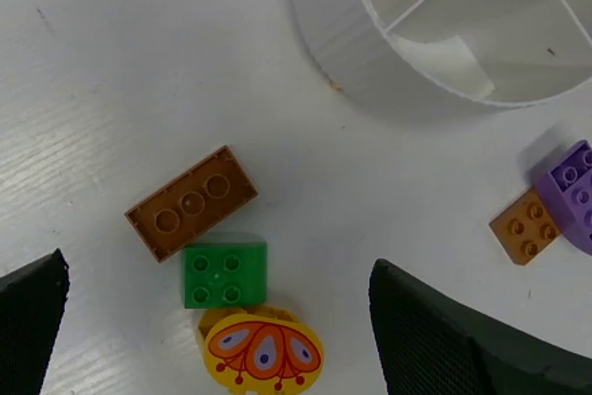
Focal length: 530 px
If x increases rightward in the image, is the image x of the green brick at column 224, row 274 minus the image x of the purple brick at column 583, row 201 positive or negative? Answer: negative
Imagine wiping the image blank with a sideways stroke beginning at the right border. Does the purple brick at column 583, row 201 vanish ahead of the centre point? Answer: yes
